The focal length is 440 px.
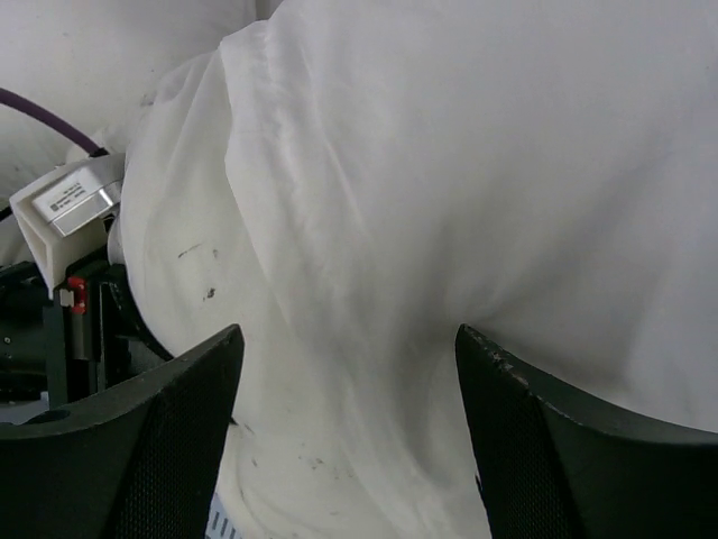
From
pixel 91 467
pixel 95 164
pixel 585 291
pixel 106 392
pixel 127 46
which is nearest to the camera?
pixel 91 467

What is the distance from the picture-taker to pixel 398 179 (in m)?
0.137

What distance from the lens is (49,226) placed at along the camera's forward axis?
0.685 feet

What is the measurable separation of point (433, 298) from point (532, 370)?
0.046 m

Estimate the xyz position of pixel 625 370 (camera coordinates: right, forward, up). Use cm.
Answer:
(8.1, 13.2, -2.9)

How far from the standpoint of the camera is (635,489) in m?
0.056

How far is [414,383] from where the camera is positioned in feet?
0.510

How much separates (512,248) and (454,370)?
4.8 cm

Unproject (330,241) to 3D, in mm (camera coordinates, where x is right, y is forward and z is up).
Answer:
(-9, 145, 10)

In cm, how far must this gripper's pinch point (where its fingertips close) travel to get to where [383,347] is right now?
1.3

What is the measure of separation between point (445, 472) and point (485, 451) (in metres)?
0.047

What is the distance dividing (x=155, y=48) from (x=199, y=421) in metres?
0.345

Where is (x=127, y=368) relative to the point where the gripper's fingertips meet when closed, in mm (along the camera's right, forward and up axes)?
(-123, 89, -32)

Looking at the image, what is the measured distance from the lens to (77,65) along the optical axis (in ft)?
1.159

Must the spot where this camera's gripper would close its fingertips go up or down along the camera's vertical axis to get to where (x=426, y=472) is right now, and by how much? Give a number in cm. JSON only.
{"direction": "down", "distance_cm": 5.1}

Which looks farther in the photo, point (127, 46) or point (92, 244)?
point (127, 46)

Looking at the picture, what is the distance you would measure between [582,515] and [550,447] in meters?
0.012

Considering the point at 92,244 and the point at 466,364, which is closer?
the point at 466,364

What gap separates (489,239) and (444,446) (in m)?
0.076

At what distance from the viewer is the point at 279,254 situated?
149 mm

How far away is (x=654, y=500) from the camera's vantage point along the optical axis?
2.17 inches

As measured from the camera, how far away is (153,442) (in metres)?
0.082

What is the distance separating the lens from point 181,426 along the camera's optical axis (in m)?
0.095

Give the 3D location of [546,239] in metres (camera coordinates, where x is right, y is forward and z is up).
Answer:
(0.056, 0.130, 0.010)

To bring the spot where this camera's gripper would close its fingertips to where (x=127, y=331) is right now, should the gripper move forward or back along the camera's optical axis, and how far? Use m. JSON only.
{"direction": "forward", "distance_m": 0.080}

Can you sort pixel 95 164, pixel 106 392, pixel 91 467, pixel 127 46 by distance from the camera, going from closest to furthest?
pixel 91 467, pixel 106 392, pixel 95 164, pixel 127 46

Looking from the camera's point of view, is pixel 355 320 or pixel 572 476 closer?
pixel 572 476
